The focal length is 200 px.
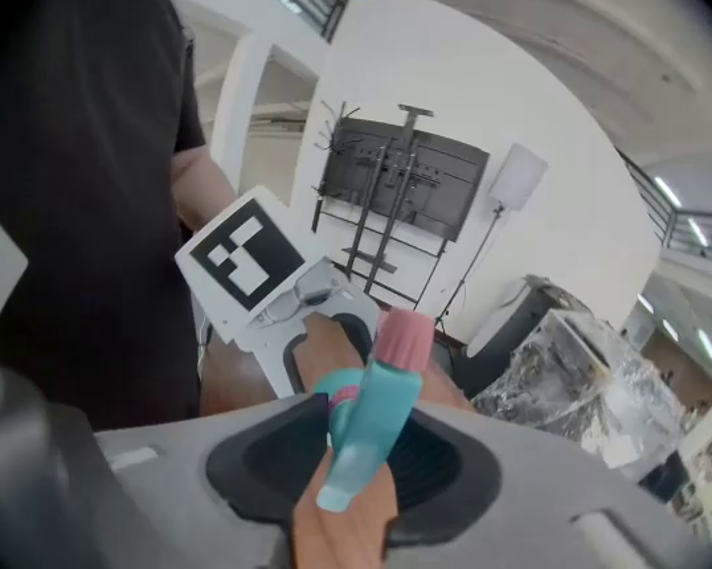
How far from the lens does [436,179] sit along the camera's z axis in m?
1.185

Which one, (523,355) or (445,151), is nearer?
(523,355)

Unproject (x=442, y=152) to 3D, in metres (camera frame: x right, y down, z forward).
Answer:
(0.585, -0.904, 1.169)

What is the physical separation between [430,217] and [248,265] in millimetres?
1437

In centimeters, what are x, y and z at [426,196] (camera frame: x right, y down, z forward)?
(49.0, -61.6, 129.2)

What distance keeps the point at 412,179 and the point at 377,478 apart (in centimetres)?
150.6

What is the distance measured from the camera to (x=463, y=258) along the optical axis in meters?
1.422

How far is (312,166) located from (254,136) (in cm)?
313.3

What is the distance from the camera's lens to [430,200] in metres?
1.294

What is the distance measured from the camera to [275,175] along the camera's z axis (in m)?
3.487

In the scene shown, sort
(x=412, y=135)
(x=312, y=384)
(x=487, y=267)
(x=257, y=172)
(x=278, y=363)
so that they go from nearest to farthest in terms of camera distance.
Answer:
(x=278, y=363) < (x=312, y=384) < (x=412, y=135) < (x=487, y=267) < (x=257, y=172)

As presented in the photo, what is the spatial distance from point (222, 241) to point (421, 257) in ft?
5.175

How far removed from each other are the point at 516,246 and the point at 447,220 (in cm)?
57.6

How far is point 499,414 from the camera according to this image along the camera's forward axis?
0.491 m

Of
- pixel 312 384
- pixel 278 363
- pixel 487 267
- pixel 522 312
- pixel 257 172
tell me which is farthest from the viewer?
pixel 257 172

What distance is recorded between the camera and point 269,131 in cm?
340.4

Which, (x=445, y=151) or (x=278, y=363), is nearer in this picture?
(x=278, y=363)

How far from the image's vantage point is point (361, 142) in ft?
4.300

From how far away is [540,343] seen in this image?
1.672 feet

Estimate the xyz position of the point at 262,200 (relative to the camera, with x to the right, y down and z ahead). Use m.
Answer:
(-0.053, -0.049, 0.105)

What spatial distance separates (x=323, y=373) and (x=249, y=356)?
0.168 m

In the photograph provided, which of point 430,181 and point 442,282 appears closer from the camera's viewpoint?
point 430,181

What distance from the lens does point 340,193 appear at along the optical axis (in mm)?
1499
